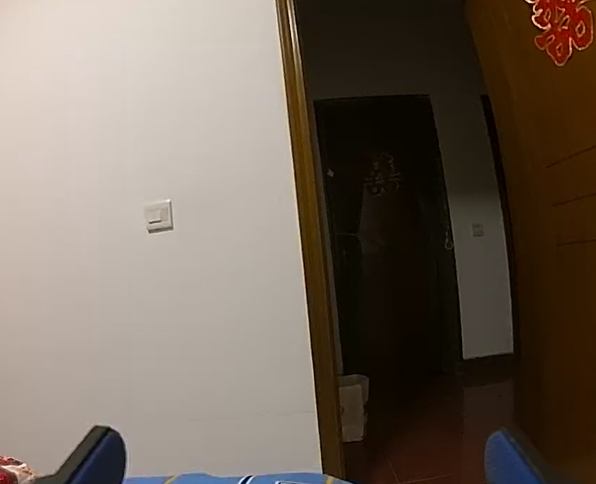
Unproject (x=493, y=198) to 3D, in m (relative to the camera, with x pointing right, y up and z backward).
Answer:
(1.441, 0.356, -2.990)

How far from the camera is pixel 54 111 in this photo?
54.53 inches

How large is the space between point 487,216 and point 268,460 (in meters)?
2.438

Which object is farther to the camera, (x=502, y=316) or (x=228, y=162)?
(x=502, y=316)

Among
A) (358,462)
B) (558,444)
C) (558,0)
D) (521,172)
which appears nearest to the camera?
(558,0)

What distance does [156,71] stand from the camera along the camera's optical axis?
139.5 centimetres

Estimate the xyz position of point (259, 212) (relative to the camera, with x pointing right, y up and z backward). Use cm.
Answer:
(-11.9, 9.2, -135.4)

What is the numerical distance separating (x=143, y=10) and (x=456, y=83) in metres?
2.447

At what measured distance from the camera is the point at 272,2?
1.416 m

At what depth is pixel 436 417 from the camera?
85.51 inches

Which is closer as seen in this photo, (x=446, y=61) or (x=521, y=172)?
(x=521, y=172)

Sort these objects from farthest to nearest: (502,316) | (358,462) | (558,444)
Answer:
(502,316)
(358,462)
(558,444)

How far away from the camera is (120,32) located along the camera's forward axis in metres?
1.411

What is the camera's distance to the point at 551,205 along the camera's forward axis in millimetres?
1226

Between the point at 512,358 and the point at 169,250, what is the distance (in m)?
2.681

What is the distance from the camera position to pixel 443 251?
9.747ft

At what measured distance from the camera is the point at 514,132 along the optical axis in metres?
1.404

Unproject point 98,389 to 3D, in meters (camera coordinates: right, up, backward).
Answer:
(-0.680, -0.479, -1.299)

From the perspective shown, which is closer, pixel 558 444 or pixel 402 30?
pixel 558 444

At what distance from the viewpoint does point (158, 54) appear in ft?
4.597

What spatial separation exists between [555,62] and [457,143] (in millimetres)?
2028

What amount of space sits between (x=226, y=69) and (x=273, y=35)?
8.14 inches

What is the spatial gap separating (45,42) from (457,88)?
2778 mm
